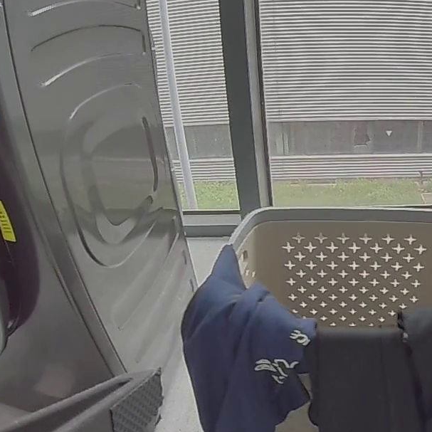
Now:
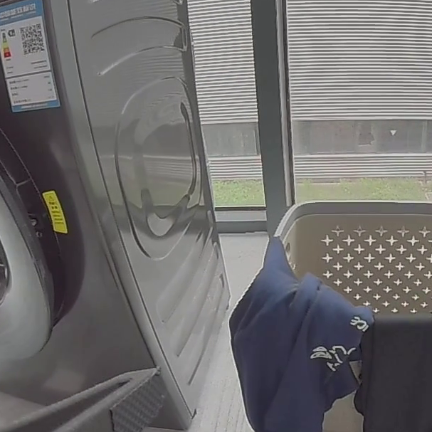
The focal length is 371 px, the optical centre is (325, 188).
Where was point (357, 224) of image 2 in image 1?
[318, 231]
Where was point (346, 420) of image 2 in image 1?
[304, 431]
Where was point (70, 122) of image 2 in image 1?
[11, 134]
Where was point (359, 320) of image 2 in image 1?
[299, 334]
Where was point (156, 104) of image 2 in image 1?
[111, 111]
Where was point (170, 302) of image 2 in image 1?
[127, 307]
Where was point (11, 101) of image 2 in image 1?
out of view
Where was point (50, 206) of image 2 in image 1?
out of view
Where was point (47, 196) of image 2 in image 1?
out of view
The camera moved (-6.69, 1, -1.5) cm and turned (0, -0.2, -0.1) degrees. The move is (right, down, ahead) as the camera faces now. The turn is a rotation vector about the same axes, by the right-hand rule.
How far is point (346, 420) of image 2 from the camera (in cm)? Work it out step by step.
Same point in image 1: (304, 431)
Lens distortion: too large to triangulate
Estimated depth ≈ 57.4 cm
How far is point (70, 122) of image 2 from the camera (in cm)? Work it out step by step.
Same point in image 1: (11, 134)
Lens distortion: too large to triangulate
Estimated depth ≈ 33.1 cm
